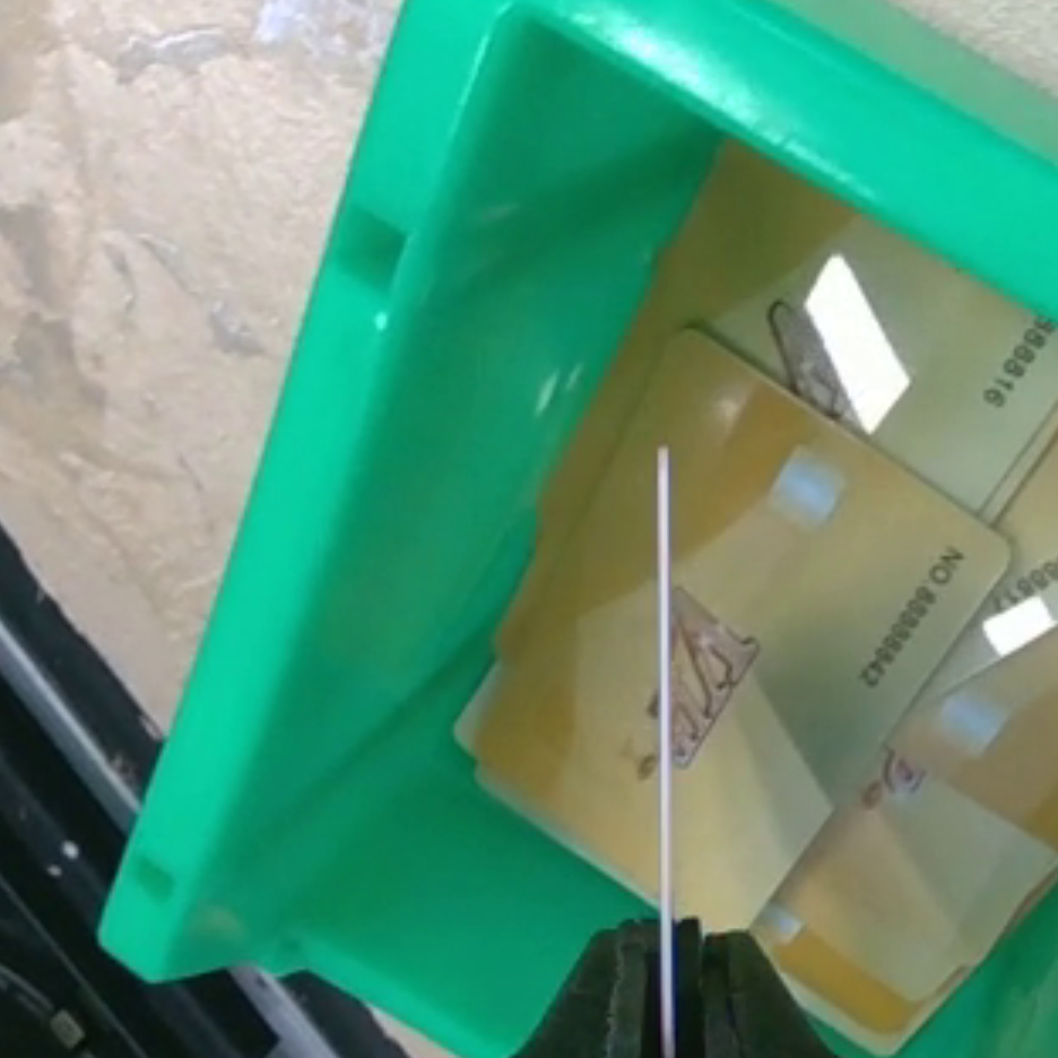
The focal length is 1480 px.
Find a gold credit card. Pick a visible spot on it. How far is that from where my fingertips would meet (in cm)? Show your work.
Where the fingertips would meet: pixel (673, 973), depth ≈ 14.6 cm
Gold credit card: pixel (886, 337), depth ≈ 19.2 cm
Forward = object depth - fingertip depth = 19.2 - 14.6 = 4.6 cm
Right of the fingertips ≈ 2.7 cm
Down from the fingertips ≈ -7.2 cm
Distance = √(forward² + right² + down²) = √(4.6² + 2.7² + (-7.2)²) = 9.0 cm
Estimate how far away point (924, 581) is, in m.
0.202
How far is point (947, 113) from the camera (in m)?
0.111
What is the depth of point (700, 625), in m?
0.217
